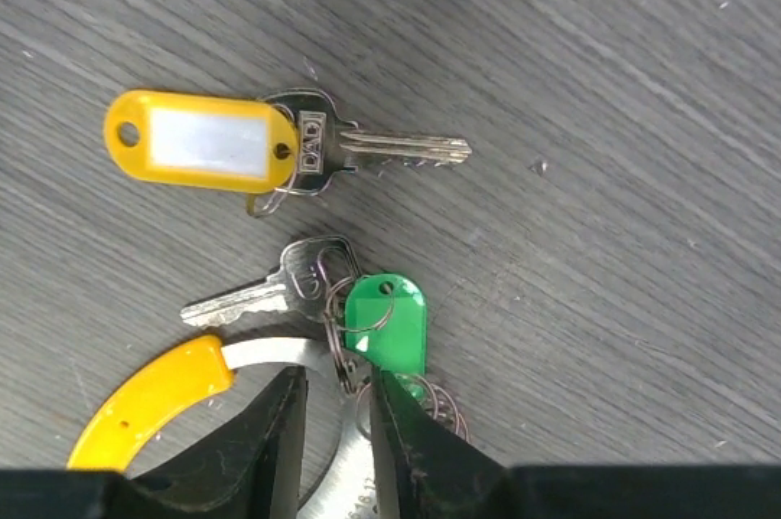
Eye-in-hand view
Suppose a pointer is wrongly resting on the yellow key at (231, 144) instead of the green key at (396, 346). To fix it, should it slide left or right in the picture?

right

Suppose a fan blew on the yellow key at (231, 144) from the side that faces away from the centre of the picture. Which way would it get pushed, left or right?

right

